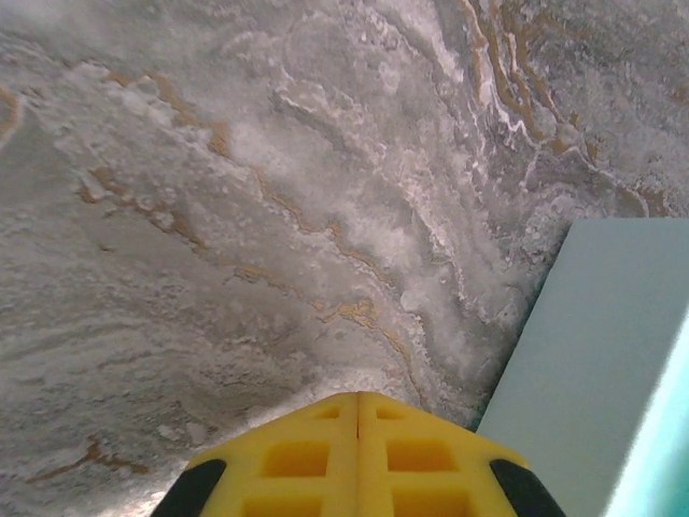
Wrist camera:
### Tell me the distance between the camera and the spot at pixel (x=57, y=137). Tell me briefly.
I'd say 75 millimetres.

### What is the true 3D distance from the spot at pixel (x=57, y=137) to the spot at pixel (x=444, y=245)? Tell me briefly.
89 millimetres

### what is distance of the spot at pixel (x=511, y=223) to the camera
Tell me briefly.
It's about 123 millimetres away.

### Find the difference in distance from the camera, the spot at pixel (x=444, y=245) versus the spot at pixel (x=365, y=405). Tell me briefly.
Roughly 31 millimetres.

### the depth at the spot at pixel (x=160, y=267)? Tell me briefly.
85 millimetres, roughly.

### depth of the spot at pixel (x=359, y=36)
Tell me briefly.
The camera is 96 millimetres from the spot at pixel (x=359, y=36).

